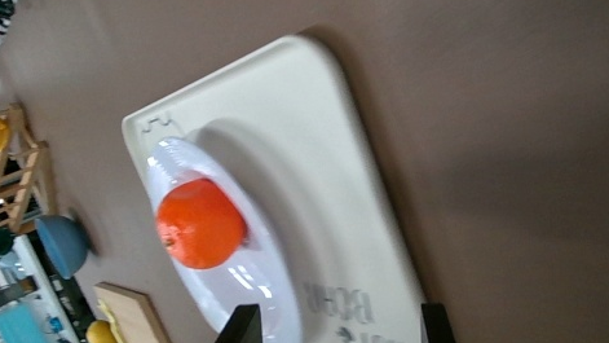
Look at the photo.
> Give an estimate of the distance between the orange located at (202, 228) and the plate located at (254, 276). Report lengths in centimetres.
9.4
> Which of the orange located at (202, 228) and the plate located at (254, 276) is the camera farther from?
plate
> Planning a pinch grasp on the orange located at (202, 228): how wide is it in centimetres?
7.2
